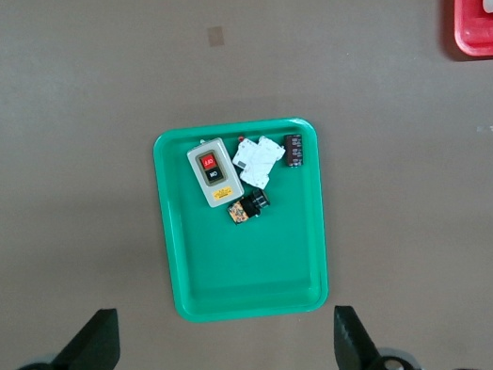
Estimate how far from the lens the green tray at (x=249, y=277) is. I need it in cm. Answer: 65 centimetres.
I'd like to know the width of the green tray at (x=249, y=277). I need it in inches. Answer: 11 inches.
